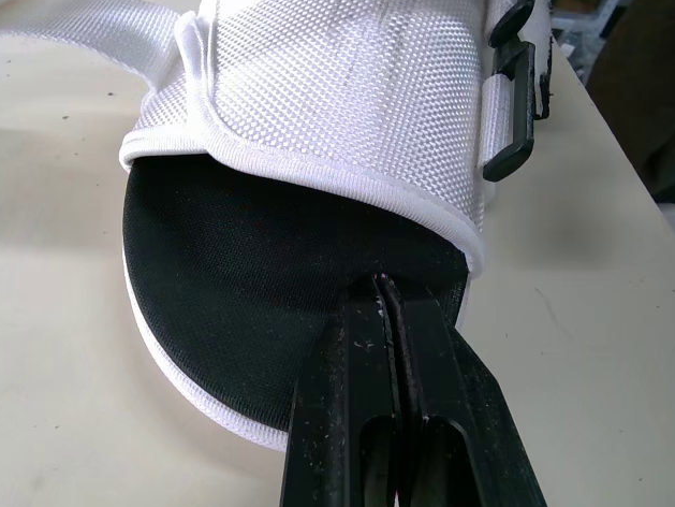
(1) What depth would a depth sensor at the camera report for the spot at pixel column 410, row 105? Answer in centimeters.
Solution: 9.7 centimeters
(2) Give me the depth of the spot at pixel column 263, row 400. Answer in centimeters.
Solution: 9.2 centimeters
(3) how far apart the spot at pixel column 396, row 59 and the spot at pixel column 49, row 395
Answer in centimeters.
Solution: 11.5 centimeters
